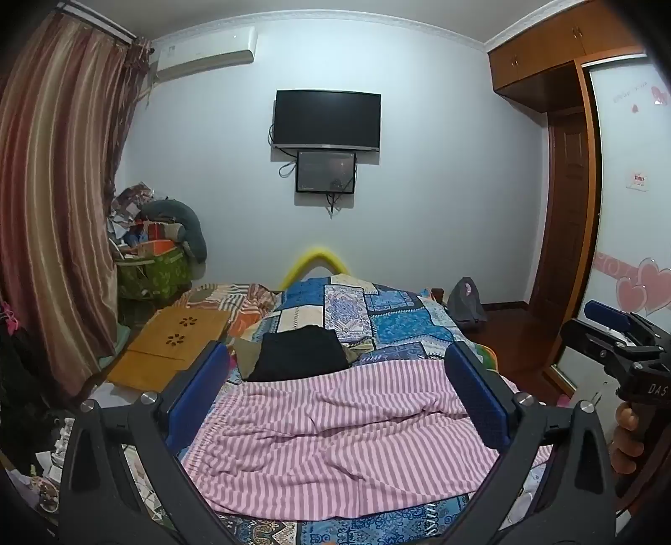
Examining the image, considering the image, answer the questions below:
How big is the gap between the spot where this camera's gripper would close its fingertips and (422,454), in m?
0.384

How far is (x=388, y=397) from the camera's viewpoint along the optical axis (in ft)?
1.590

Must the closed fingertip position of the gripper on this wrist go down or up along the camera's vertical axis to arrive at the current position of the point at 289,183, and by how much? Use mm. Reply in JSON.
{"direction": "up", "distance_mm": 652}

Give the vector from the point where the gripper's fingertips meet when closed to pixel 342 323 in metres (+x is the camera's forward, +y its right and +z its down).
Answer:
(0.807, 0.022, 0.164)

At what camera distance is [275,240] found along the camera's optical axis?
1860 mm

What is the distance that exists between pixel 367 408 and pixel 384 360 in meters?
0.185

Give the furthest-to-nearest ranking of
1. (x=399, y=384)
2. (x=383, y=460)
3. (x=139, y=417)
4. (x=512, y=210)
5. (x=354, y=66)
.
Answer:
1. (x=512, y=210)
2. (x=354, y=66)
3. (x=399, y=384)
4. (x=383, y=460)
5. (x=139, y=417)

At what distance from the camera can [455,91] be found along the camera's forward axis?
1571 millimetres

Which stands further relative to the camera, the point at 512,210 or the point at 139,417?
the point at 512,210

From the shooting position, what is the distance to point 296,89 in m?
1.486

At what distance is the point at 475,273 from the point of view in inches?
81.65

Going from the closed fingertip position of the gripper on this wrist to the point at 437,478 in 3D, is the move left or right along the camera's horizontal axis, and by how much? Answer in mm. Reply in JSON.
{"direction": "right", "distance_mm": 160}

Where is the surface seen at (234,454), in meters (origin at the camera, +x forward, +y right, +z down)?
(0.339, -0.179, 0.323)

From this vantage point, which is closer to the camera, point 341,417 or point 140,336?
point 341,417

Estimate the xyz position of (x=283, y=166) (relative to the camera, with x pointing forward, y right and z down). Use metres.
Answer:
(1.708, -0.383, -0.740)

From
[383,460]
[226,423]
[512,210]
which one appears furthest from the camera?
[512,210]

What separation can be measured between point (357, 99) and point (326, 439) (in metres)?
1.911

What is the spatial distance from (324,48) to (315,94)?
1.530ft

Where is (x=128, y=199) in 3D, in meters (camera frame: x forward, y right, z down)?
(1.456, -1.611, -0.544)

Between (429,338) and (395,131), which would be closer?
(429,338)

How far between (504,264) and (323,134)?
194.4cm

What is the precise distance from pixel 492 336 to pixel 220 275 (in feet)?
7.311

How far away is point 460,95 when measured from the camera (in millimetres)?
1582

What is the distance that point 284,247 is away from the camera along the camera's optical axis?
1.880 meters

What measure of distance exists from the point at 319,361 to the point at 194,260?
1.558 meters

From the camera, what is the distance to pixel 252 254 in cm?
187.4

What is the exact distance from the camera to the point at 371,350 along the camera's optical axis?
708 mm
